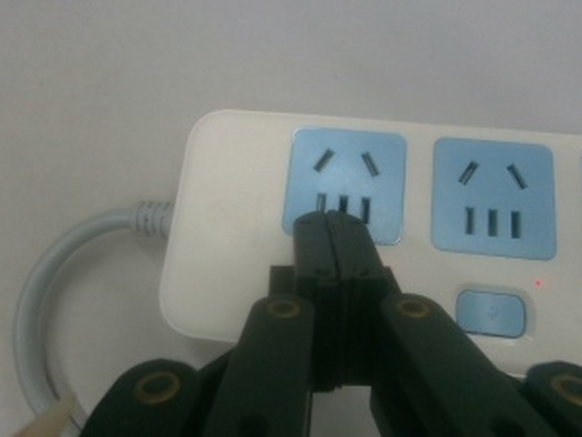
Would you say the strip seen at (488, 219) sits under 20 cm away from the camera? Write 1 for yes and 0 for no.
1

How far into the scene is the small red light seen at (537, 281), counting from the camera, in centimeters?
10.6 cm

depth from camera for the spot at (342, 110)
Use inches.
6.1 in

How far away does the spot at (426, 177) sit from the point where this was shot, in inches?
4.5 in

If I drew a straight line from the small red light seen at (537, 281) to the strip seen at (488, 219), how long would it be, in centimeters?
2.0 cm

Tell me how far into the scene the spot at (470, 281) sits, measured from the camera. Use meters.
0.107 m

